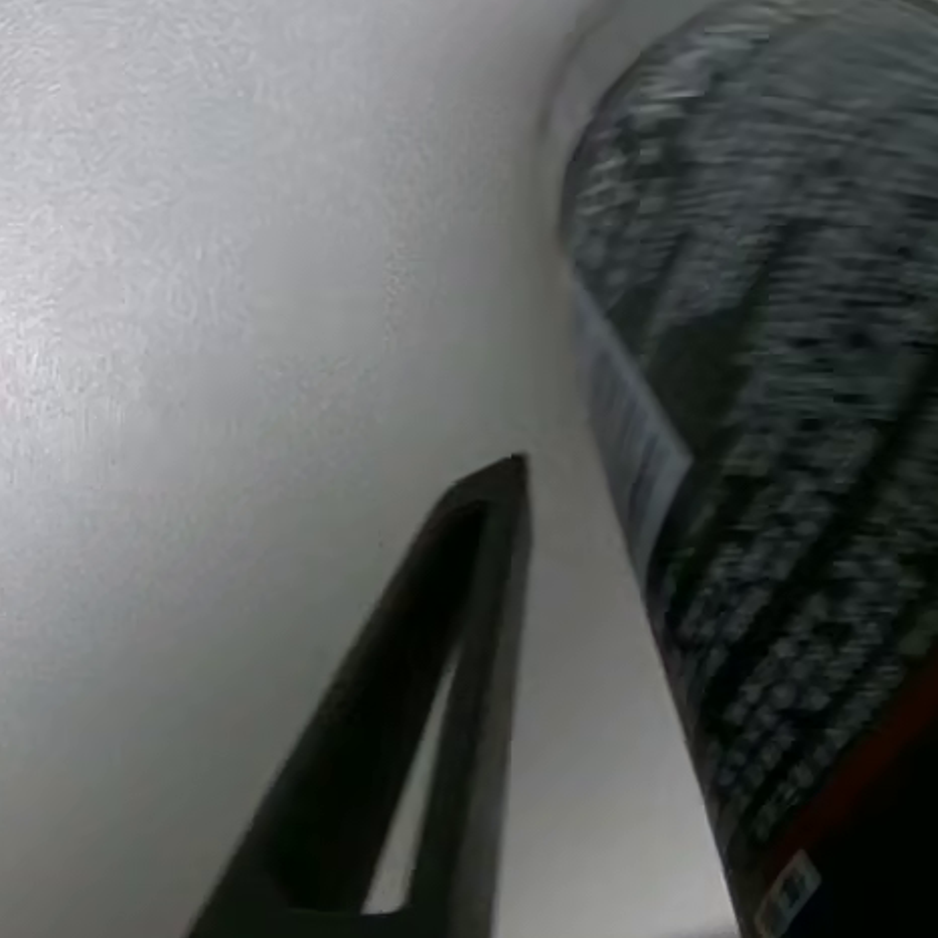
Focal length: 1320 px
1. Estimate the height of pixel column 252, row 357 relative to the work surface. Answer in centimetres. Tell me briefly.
It's 0cm up.
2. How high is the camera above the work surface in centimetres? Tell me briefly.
It's 17cm up.
